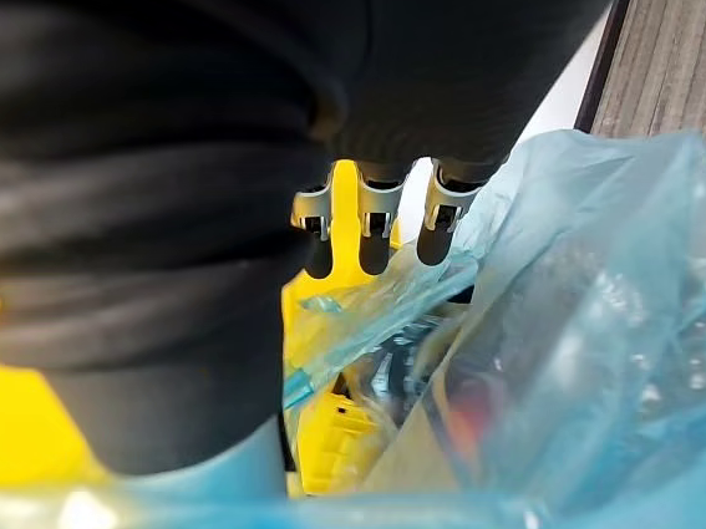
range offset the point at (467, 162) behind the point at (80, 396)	3.8 cm
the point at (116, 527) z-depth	6.8 cm
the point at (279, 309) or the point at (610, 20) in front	the point at (279, 309)
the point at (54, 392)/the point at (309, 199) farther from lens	the point at (309, 199)
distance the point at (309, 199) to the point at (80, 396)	10.2 cm
